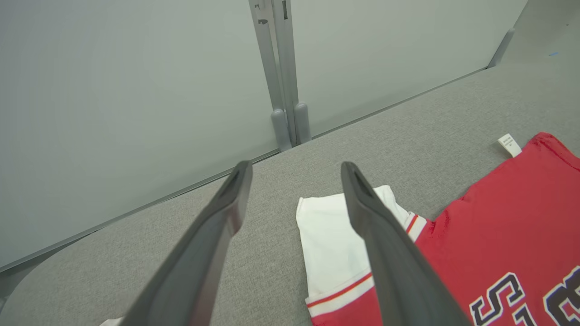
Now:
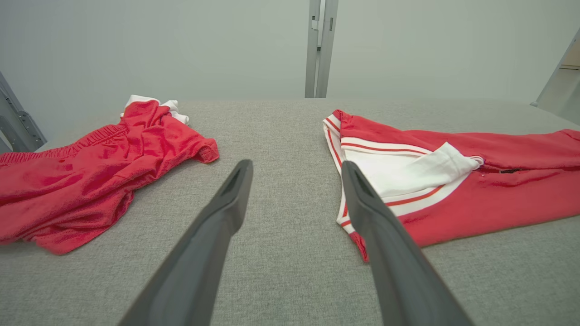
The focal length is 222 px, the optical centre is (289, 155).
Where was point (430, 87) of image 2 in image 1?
[412, 49]
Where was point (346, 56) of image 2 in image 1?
[313, 46]
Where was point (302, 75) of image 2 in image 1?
[262, 86]
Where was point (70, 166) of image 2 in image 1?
out of view
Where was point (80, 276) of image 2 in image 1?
out of view
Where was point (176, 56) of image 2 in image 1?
[76, 123]
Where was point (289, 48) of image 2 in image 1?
[235, 59]
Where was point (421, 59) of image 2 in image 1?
[401, 21]
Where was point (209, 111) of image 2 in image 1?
hidden
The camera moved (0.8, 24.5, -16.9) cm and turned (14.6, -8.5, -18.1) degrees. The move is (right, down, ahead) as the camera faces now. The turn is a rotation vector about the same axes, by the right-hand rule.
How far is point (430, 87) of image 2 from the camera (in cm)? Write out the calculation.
Same point in image 1: (412, 49)
Lens distortion: small
Without the rotation = (412, 49) rotated by (-14.6, 8.5, 18.1) degrees = (469, 153)
Shift in y = 153 - 87 = 66 px
Pixels from centre = 153 - 155 = -2 px
Depth = (focal length · move down - pixels from centre · move ahead) / shift = (222 · 24.5 - (-2) · (-16.9)) / 66 = (5439 - 33.8) / 66 = 5405.2 / 66 = 81.9 cm
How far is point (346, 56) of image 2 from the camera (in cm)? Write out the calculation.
Same point in image 1: (313, 46)
Lens distortion: small
Without the rotation = (313, 46) rotated by (-14.6, 8.5, 18.1) degrees = (366, 123)
Shift in y = 123 - 56 = 67 px
Pixels from centre = 123 - 155 = -32 px
Depth = (focal length · move down - pixels from centre · move ahead) / shift = (222 · 24.5 - (-32) · (-16.9)) / 67 = (5439 - 540.8) / 67 = 4898.2 / 67 = 73.1 cm
